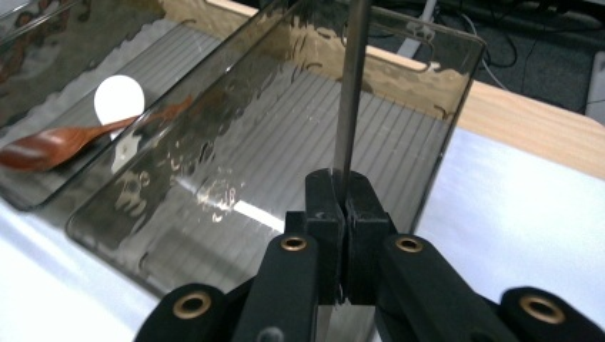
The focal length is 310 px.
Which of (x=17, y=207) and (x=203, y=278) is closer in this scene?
(x=17, y=207)

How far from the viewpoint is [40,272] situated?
0.217m

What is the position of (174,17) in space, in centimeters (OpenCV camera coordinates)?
(-14.8, -18.1, 36.0)

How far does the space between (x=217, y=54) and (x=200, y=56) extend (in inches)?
4.95

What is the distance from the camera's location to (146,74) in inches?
12.74

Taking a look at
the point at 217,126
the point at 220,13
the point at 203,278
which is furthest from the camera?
the point at 220,13

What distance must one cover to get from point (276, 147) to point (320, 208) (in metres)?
0.192

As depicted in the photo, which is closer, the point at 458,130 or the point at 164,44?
the point at 458,130

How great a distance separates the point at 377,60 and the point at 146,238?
0.822 ft

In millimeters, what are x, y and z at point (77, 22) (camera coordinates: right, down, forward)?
(-200, -134, 274)

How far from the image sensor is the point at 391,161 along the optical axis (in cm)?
26.2

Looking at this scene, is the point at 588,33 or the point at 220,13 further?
the point at 588,33

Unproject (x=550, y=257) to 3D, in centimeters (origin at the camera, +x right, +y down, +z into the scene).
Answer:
(17.6, 6.0, 21.8)

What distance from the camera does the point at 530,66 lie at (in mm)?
1378

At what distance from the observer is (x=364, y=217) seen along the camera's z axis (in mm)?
79

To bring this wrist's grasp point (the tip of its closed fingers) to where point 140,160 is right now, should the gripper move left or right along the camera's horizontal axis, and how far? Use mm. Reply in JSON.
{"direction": "left", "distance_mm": 107}

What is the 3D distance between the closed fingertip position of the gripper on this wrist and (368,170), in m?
0.154

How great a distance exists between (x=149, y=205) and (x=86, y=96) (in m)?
0.181

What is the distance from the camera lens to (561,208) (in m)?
0.237

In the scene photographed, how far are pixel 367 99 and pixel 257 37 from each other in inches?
4.62

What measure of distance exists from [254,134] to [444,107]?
176 mm

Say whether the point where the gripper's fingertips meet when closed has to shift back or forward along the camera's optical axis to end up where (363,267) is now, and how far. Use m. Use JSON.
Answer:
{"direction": "back", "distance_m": 0.033}

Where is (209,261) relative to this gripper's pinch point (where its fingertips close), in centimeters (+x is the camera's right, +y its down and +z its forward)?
(-7.5, 5.5, 10.7)

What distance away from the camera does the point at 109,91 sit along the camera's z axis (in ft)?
0.914

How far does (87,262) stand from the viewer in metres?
0.220

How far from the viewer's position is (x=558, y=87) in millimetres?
1309

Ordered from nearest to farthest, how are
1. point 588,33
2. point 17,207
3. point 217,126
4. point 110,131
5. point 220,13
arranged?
point 17,207
point 217,126
point 110,131
point 220,13
point 588,33
